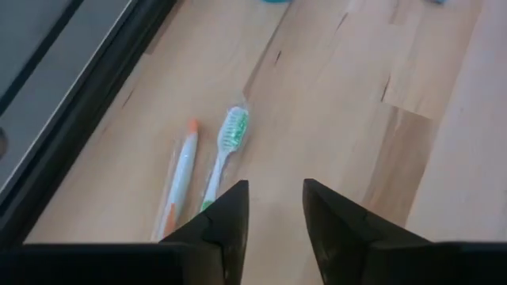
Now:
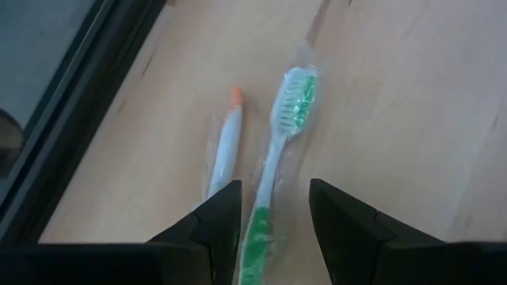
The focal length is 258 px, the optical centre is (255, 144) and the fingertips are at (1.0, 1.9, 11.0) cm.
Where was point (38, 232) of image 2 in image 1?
[27, 231]
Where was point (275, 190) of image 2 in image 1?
[219, 188]
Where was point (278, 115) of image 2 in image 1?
[222, 138]
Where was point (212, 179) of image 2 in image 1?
[174, 182]
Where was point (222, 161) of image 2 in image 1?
[181, 170]
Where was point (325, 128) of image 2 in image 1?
[253, 147]
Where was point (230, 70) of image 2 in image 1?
[189, 107]
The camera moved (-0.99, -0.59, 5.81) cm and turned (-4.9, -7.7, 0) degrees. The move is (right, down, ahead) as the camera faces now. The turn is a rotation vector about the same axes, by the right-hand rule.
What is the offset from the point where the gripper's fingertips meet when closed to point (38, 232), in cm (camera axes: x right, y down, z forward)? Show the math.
In image 1: (27, 231)
Lens distortion: small
Corrected for the turn = (27, 231) rotated by (4.9, 7.7, 0) degrees = (87, 200)
Disparity in x = 87 - 38 = 49 px
Pixels from centre = 87 - 255 = -168 px
Depth = (focal length × move right - pixels from centre × move ahead) / disparity = (258 × (-0.99) - (-168) × 5.81) / 49 = (-255.42 - (-976.08)) / 49 = 720.66 / 49 = 14.7 cm
Right of the camera ≈ -12.6 cm
Down from the camera ≈ 5.1 cm
Offset = (right, down, depth) - fingertips = (-12.6, 5.1, 14.7) - (1.0, 1.9, 11.0) = (-13.6, 3.2, 3.7) cm
Between the fingers? no
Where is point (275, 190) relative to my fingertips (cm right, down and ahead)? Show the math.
In image 1: (219, 188)
Lens distortion: small
Corrected for the turn = (219, 188) rotated by (4.9, 7.7, 0) degrees = (254, 165)
Disparity in y = 165 - 190 = -25 px
Pixels from centre = 165 - 144 = 21 px
Depth = (focal length × move down - pixels from centre × move ahead) / disparity = (258 × (-0.59) - 21 × 5.81) / (-25) = (-152.22 - 122.01) / (-25) = -274.23 / (-25) = 11.0 cm
Right of the camera = (x - centre x) × depth / focal length = (275 - 255) × 11.0 / 258 = 0.9 cm
Down from the camera = (y - centre y) × depth / focal length = (190 - 144) × 11.0 / 258 = 2.0 cm
Offset = (right, down, depth) - fingertips = (0.9, 2.0, 11.0) - (1.0, 1.9, 11.0) = (-0.1, 0.1, 0.0) cm
Between the fingers? yes
